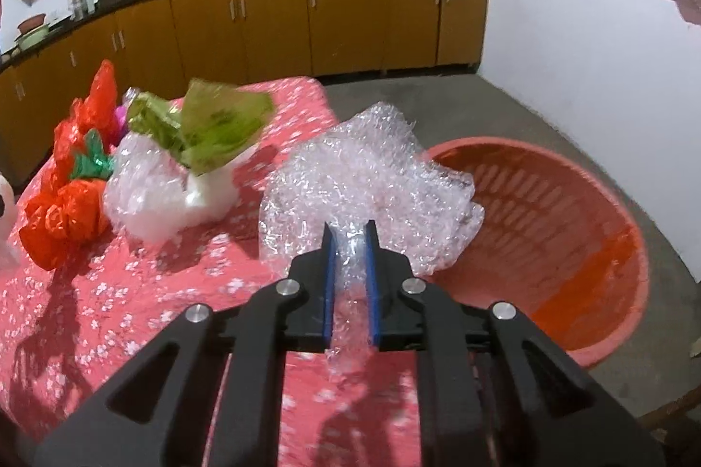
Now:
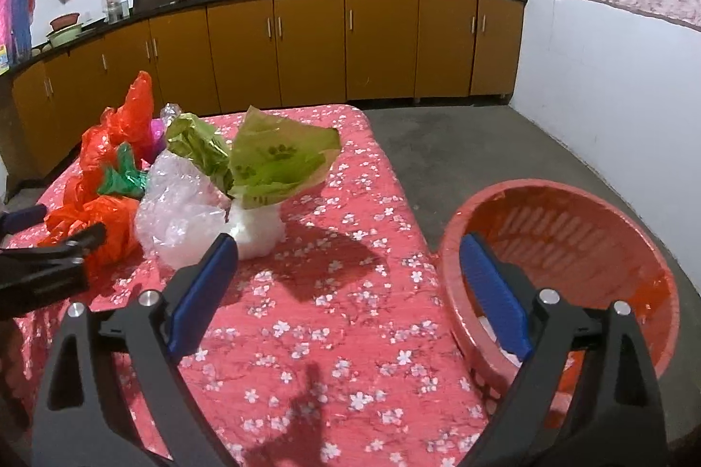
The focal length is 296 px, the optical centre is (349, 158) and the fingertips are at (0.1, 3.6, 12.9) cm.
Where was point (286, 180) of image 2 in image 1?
[228, 142]
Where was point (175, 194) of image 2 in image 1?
[136, 168]
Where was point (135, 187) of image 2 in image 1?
[103, 170]
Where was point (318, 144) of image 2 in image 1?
[255, 107]
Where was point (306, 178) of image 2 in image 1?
[246, 140]
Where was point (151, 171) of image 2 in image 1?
[117, 153]
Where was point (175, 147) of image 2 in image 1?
[135, 126]
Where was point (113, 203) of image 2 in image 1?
[84, 185]
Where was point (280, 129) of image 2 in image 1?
[219, 96]
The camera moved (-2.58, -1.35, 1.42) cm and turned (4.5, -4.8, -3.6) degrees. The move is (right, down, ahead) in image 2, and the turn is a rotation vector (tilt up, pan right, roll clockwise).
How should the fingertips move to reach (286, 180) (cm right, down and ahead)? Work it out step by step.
Same point in image 1: (228, 142)
Lens distortion: too large to triangulate
Depth by eye: about 18.2 cm
Right of the camera = (x - centre x) * depth / focal length = (286 - 349) * 18.2 / 296 = -3.9 cm
Down from the camera = (y - centre y) * depth / focal length = (180 - 158) * 18.2 / 296 = 1.4 cm
From the fingertips = (right, down, depth) - fingertips = (-3.9, 1.4, 18.2) - (0.1, 3.6, 12.9) = (-4.0, -2.2, 5.3) cm
Between the fingers? no
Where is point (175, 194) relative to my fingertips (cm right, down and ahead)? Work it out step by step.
Same point in image 1: (136, 168)
Lens distortion: too large to triangulate
Depth by eye: about 18.8 cm
Right of the camera: about -12.7 cm
Down from the camera: about 2.6 cm
From the fingertips = (right, down, depth) - fingertips = (-12.7, 2.6, 18.8) - (0.1, 3.6, 12.9) = (-12.8, -1.0, 5.9) cm
Between the fingers? no
